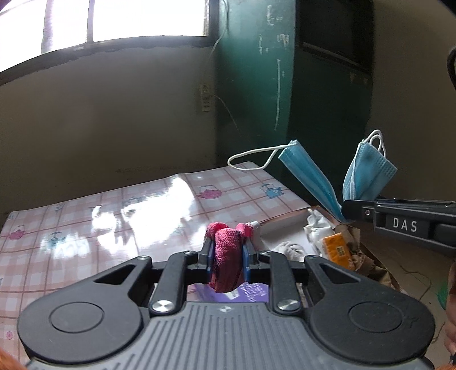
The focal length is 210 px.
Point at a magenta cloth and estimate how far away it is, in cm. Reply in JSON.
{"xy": [227, 274], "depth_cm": 12.4}
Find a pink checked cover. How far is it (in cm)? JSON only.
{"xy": [51, 247], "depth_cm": 35.2}
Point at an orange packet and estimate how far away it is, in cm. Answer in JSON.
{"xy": [335, 246], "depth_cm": 32.4}
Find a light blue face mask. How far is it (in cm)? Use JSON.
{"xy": [369, 171], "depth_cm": 14.7}
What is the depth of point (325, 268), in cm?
8.6
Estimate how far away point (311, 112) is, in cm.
80.1
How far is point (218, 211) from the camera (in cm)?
50.2
